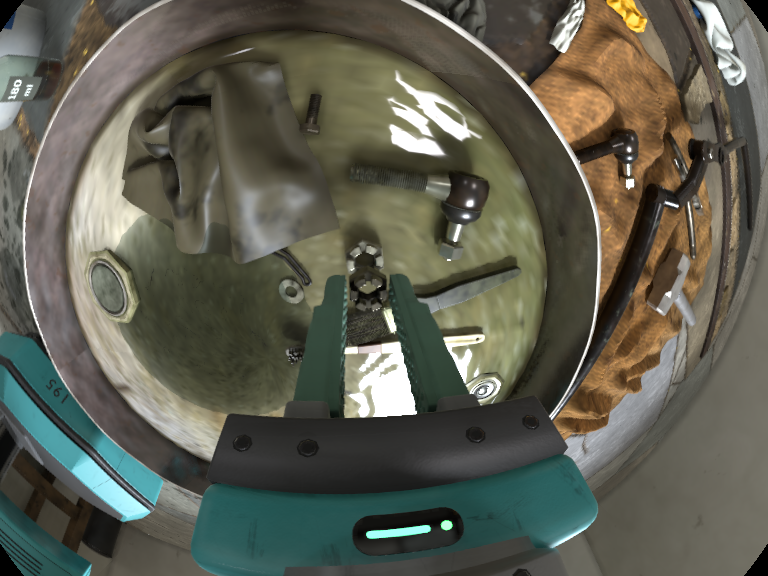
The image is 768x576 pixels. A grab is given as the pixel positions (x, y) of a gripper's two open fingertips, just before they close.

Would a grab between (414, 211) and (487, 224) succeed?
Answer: Yes

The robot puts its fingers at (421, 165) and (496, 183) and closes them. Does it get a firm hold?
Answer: No

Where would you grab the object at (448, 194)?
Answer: [[414, 207], [419, 155]]

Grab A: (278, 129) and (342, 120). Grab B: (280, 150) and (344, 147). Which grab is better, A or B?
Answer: A

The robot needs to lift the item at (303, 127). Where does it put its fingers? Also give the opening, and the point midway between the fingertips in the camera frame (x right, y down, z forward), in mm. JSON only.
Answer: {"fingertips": [[287, 115], [337, 115]], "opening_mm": 34, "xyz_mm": [-48, -115, 157]}

